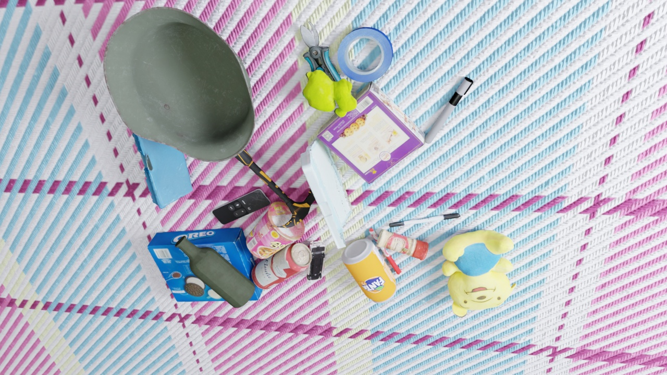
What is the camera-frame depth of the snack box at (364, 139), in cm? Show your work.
Opposite edges: (361, 91), (418, 148)
Physical size across the line of sight ≈ 15.1 cm
Size in pixels = √((418 − 361)² + (148 − 91)²) = 81 px
Focal length ≈ 480 px
Distance from the camera = focal length × physical size ÷ size in pixels = 480 × 15.1 ÷ 81 = 89.5 cm
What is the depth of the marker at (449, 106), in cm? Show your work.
Opposite edges: (470, 78), (425, 143)
Physical size across the line of sight ≈ 14.2 cm
Size in pixels = √((470 − 425)² + (143 − 78)²) = 79 px
Distance from the camera = focal length × physical size ÷ size in pixels = 480 × 14.2 ÷ 79 = 86.3 cm
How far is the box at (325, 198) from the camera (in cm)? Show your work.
Opposite edges: (305, 151), (345, 246)
Physical size across the line of sight ≈ 20.1 cm
Size in pixels = √((345 − 305)² + (246 − 151)²) = 103 px
Distance from the camera = focal length × physical size ÷ size in pixels = 480 × 20.1 ÷ 103 = 93.7 cm
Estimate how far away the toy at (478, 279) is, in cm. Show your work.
Opposite edges: (478, 230), (478, 309)
Physical size across the line of sight ≈ 17.0 cm
Size in pixels = 309 − 230 = 79 px
Distance from the camera = focal length × physical size ÷ size in pixels = 480 × 17.0 ÷ 79 = 103.3 cm
